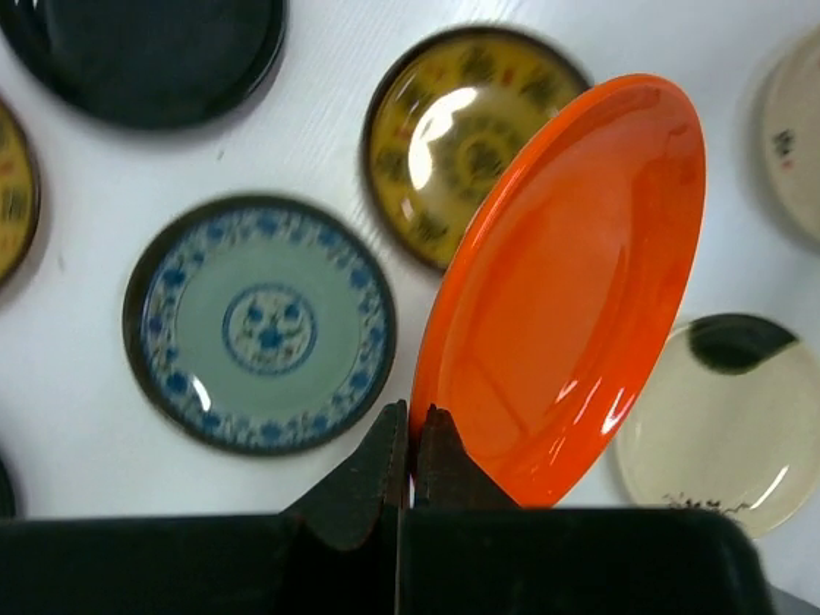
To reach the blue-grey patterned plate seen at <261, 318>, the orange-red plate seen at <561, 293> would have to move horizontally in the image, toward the left.
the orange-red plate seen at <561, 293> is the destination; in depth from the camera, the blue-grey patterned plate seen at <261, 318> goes closer
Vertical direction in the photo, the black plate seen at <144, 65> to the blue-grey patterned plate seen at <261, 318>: down.
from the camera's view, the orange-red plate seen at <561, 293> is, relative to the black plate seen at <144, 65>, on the right.
